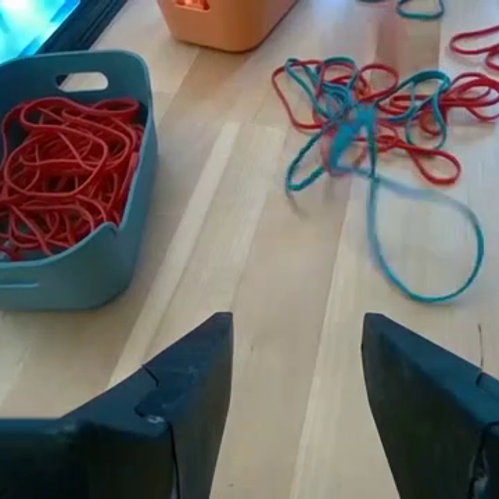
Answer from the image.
Where does the orange basket at (229, 25) sit, left or right, with respect to the gripper? Answer: left
On which side, left or right, of the fingers is the blue basket at (68, 282)? Answer: left
In the camera on the hand, the orange basket at (229, 25) is how much up or down from the gripper center line? [centimeters] Answer: up: 10.3 cm
What forward advance puts the fingertips level with the blue basket at (68, 282)? [centimeters] Answer: roughly 9.1 cm
What is the depth gap between the gripper fingertips and the orange basket at (229, 25), along the approach direction only? [centimeters] Answer: roughly 28.1 cm
